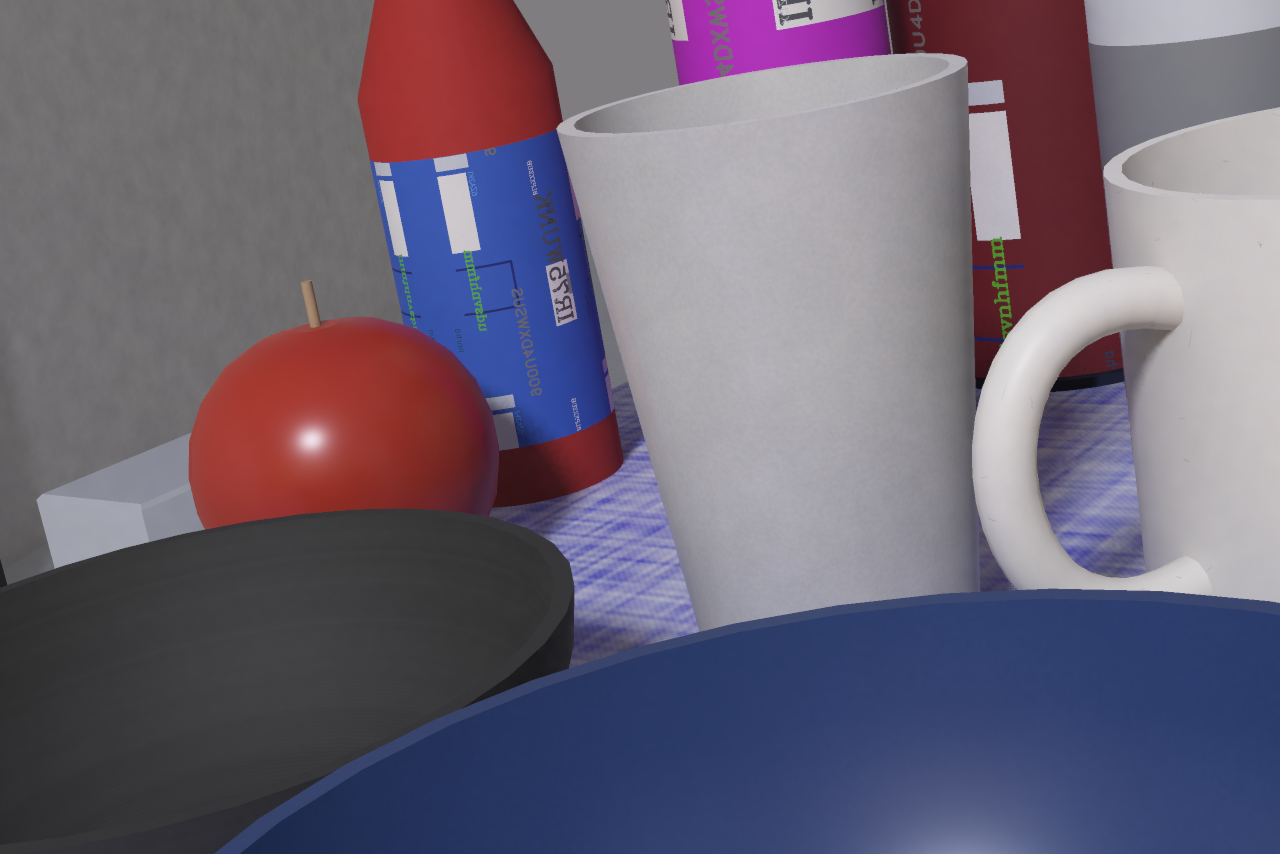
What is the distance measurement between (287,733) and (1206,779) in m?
0.183

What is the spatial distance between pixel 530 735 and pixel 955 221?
0.450ft

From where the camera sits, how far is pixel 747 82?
37.1 centimetres

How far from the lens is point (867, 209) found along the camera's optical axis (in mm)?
314

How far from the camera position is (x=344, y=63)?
506.2 cm

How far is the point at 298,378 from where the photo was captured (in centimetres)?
41.9

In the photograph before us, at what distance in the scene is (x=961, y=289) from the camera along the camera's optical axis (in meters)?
0.334

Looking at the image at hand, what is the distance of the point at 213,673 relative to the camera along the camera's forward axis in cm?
36.0

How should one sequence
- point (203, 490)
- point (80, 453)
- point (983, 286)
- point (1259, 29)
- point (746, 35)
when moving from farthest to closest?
point (80, 453)
point (983, 286)
point (746, 35)
point (203, 490)
point (1259, 29)

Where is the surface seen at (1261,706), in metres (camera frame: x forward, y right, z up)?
(0.219, 0.069, -0.031)

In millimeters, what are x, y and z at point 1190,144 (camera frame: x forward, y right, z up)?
(356, 99, 51)

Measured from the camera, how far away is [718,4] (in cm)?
46.8

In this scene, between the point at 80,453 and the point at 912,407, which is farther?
the point at 80,453

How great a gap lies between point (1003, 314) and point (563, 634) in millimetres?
252

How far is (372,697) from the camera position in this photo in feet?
1.156

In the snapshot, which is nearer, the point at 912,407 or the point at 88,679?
the point at 912,407

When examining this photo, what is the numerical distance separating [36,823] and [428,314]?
0.623 feet
